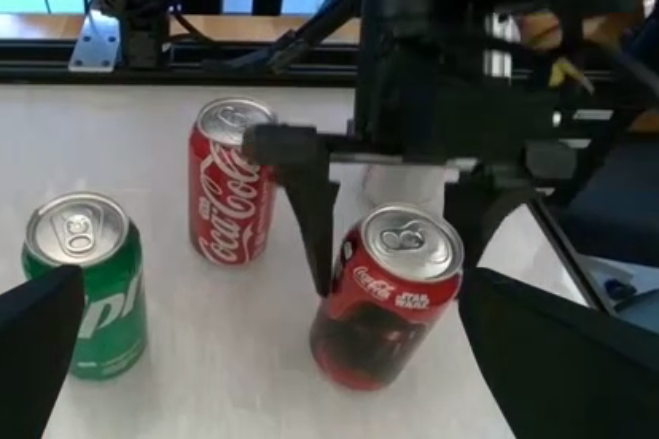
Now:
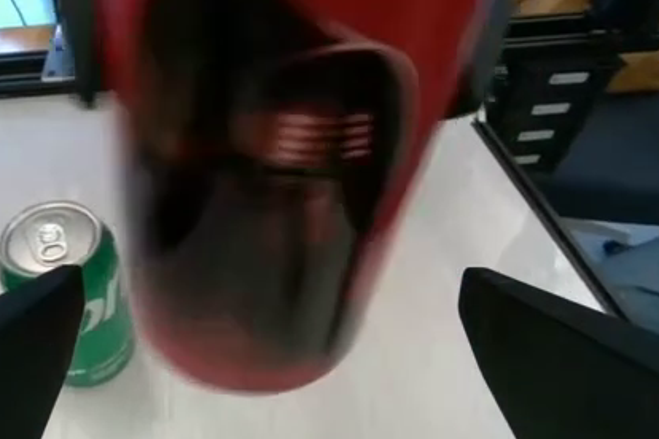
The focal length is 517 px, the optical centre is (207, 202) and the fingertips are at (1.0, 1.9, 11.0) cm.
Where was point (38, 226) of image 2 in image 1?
[67, 215]
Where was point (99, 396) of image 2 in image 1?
[108, 390]
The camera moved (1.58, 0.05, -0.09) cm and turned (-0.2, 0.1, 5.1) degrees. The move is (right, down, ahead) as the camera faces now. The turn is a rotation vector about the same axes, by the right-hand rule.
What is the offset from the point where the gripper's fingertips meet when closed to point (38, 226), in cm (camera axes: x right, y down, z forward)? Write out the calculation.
Same point in image 1: (67, 215)
Lens distortion: small
Without the rotation = (67, 215) rotated by (0.2, -0.1, -5.1) degrees = (68, 226)
Parallax in x = 68 - 38 = 30 px
Pixels from centre = 68 - 207 = -139 px
Depth = (focal length * move right - pixels from centre * move ahead) / parallax = (517 * 1.58 - (-139) * (-0.09)) / 30 = (816.86 - 12.51) / 30 = 804.35 / 30 = 26.8 cm
Right of the camera = (x - centre x) * depth / focal length = (38 - 207) * 26.8 / 517 = -8.8 cm
Down from the camera = (y - centre y) * depth / focal length = (226 - 202) * 26.8 / 517 = 1.2 cm
From the fingertips = (right, down, depth) - fingertips = (-8.8, 1.2, 26.8) - (1.0, 1.9, 11.0) = (-9.8, -0.7, 15.8) cm
Between the fingers? no
